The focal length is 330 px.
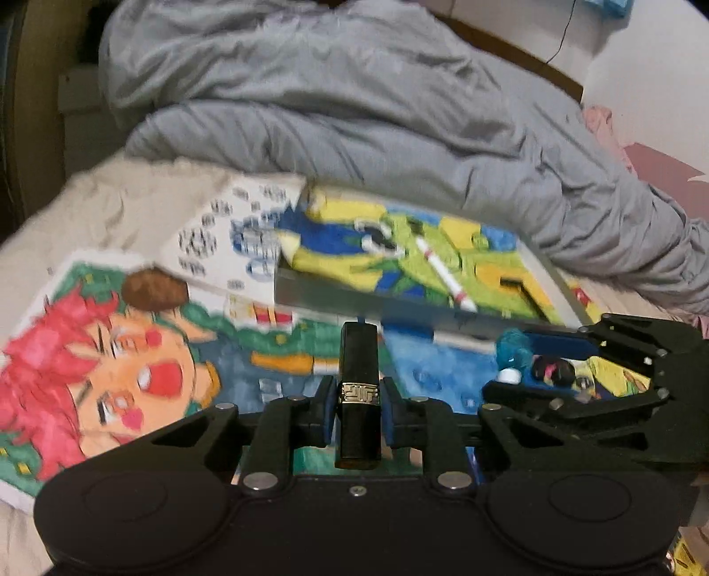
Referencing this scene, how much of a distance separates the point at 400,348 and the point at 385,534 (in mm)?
231

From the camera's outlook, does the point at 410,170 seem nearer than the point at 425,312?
No

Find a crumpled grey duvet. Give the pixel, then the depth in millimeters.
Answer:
(355, 111), 460 millimeters

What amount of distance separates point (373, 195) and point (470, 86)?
0.32 metres

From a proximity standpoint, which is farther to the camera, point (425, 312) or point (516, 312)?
point (516, 312)

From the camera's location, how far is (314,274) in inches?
10.22

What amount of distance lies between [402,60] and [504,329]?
0.48 m

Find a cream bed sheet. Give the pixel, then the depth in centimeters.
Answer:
[111, 208], 32.5 centimeters

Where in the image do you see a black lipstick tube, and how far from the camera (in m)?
[359, 395], 0.141 m

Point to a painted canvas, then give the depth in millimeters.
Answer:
(133, 355), 195 millimeters

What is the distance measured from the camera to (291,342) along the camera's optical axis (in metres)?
0.25

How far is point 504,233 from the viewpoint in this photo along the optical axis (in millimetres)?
497

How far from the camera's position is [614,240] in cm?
45.2

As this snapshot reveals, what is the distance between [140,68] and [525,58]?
4.334ft

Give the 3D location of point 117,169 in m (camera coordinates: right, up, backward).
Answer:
(-0.414, 0.232, -0.419)

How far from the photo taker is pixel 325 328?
0.897 ft

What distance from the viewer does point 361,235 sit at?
40.6 centimetres

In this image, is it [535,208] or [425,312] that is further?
[535,208]

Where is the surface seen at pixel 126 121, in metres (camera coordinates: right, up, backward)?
(-0.460, 0.364, -0.458)

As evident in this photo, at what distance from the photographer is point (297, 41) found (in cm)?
41.7

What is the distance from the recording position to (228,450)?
79 millimetres
